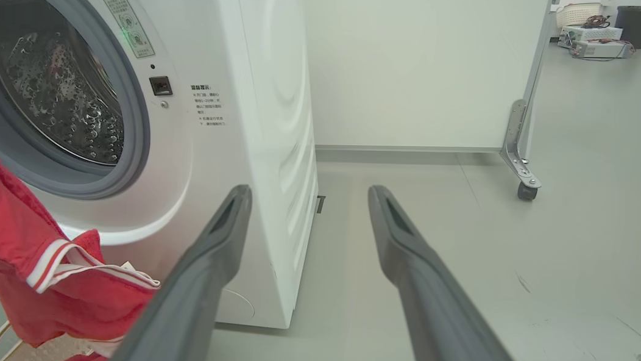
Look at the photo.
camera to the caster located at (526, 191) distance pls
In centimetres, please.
Roughly 79.5 cm.
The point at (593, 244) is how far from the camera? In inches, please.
About 26.3 in.
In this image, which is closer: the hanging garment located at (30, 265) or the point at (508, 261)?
That would be the hanging garment located at (30, 265).
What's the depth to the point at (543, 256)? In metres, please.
Roughly 0.653 m.
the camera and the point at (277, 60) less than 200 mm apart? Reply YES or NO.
NO
